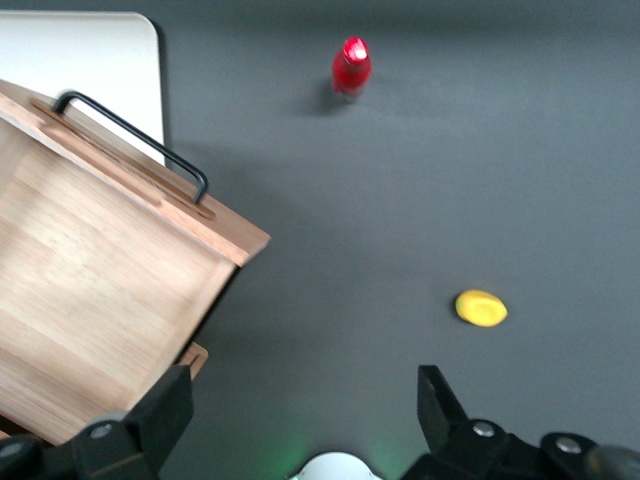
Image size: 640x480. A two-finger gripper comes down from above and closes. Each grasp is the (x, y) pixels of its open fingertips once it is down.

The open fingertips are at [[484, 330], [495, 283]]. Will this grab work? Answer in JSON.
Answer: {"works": true}

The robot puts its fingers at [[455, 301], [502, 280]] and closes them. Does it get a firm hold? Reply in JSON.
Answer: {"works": false, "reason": "slips"}

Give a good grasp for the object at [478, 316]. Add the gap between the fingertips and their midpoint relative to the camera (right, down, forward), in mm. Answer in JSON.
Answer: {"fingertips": [[470, 328], [488, 283]], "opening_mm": 84, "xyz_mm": [263, 113, 655]}

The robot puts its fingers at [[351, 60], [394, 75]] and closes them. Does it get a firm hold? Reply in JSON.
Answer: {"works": false, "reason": "finger_hits_object"}

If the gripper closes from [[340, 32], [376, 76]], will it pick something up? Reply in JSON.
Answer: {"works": true}

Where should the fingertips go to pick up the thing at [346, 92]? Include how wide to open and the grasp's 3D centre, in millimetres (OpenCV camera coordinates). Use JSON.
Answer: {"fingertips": [[331, 58], [376, 69]], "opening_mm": 55, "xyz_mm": [35, -213, 462]}

